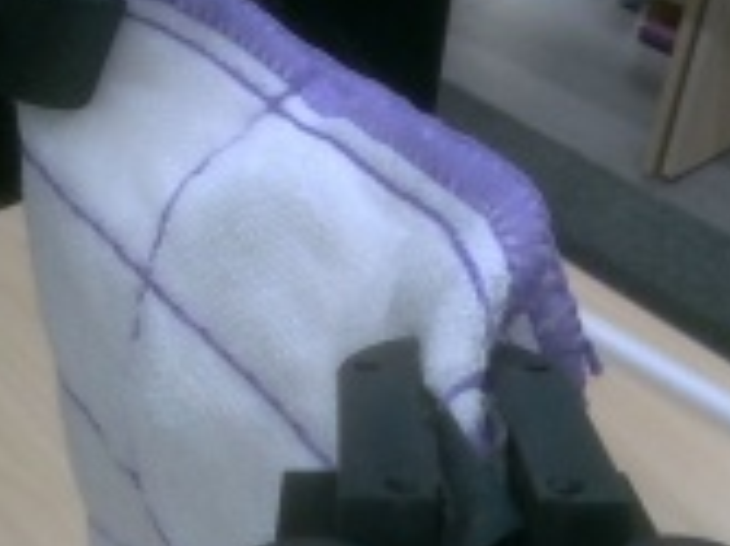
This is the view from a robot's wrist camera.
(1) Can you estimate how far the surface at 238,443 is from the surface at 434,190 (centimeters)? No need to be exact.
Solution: That's roughly 4 centimeters.
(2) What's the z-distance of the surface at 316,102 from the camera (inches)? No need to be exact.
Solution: The depth is 5 inches.
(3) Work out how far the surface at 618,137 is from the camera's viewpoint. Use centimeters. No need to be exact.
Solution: Depth: 195 centimeters.
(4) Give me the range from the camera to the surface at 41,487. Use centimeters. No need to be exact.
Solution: I'd estimate 43 centimeters.
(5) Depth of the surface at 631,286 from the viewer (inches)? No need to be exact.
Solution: 62 inches.
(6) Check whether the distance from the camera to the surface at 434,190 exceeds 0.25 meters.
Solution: No.
